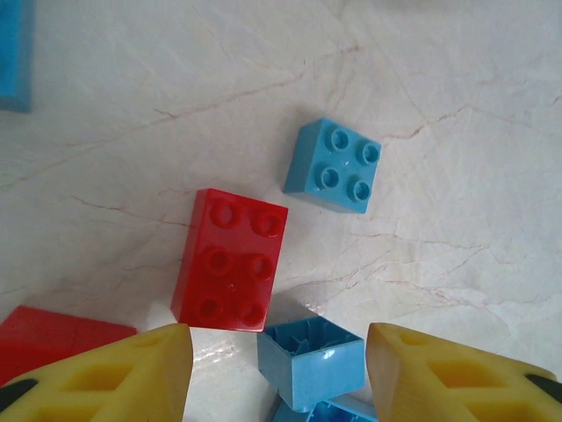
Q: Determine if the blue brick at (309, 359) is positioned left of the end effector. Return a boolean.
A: false
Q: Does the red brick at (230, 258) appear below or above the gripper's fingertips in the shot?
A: above
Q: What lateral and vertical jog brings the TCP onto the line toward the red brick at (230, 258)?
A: left: 1.6 centimeters, up: 0.6 centimeters
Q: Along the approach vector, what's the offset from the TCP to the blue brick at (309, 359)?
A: around 1.9 centimeters
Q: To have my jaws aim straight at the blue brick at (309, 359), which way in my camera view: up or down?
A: down
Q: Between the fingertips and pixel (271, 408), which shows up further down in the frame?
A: pixel (271, 408)
